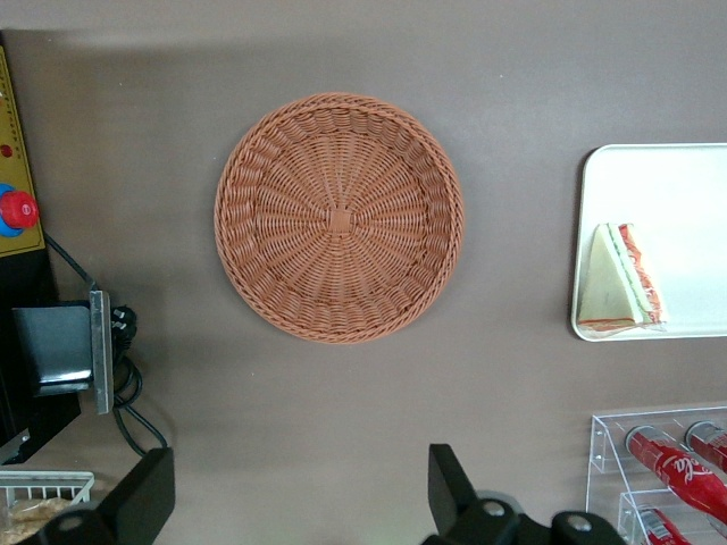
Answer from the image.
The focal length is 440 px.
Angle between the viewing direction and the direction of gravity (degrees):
10
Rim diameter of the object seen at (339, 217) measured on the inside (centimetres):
27.6
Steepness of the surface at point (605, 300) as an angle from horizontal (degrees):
88
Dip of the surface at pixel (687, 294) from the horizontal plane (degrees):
0
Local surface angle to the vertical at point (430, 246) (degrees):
47
